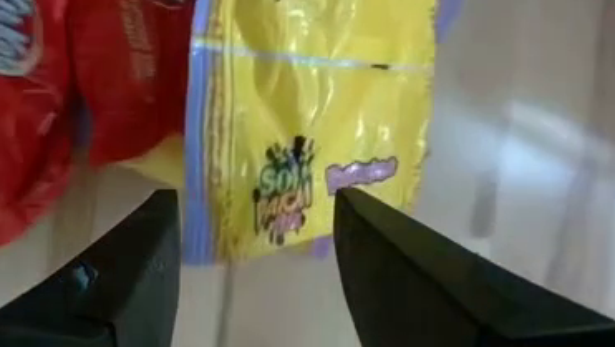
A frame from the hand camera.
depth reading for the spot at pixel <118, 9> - 98 mm
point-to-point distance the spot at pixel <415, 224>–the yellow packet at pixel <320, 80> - 38 mm
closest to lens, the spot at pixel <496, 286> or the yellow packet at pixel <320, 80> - The spot at pixel <496, 286>
